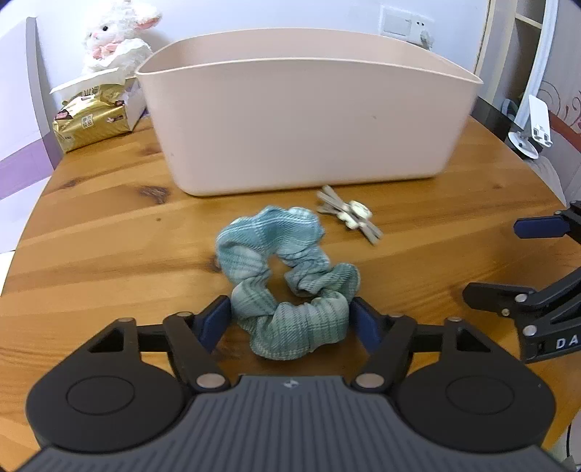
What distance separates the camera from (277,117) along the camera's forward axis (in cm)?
16.6

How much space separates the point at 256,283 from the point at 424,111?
174mm

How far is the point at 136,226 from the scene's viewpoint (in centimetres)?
20.7

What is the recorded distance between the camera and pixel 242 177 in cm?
20.8

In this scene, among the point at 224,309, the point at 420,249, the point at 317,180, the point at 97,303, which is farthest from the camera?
the point at 317,180

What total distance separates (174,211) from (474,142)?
0.42 meters

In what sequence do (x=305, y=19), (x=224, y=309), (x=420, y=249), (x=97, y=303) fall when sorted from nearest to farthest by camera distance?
1. (x=224, y=309)
2. (x=97, y=303)
3. (x=420, y=249)
4. (x=305, y=19)

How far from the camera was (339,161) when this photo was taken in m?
0.21

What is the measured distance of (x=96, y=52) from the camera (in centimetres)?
28.7

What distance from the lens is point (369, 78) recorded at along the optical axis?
147 mm

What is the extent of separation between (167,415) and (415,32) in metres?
0.80

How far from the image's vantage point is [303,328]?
12.7 cm

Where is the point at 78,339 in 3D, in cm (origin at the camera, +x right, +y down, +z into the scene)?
(-15.2, 7.3, 13.8)

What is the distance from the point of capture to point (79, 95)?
276mm

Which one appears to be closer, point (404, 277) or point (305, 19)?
point (404, 277)

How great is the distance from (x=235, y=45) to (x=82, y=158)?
0.853 ft

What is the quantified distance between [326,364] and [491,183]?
29.5cm

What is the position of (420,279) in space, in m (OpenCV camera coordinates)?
(0.094, 0.031, 0.180)

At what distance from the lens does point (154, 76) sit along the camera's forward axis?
0.13 metres

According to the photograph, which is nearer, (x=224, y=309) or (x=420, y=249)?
(x=224, y=309)

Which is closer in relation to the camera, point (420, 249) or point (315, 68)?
point (315, 68)

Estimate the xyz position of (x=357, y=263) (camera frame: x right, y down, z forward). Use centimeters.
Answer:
(4.7, 1.9, 18.9)

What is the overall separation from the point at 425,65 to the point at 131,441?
38.1 centimetres
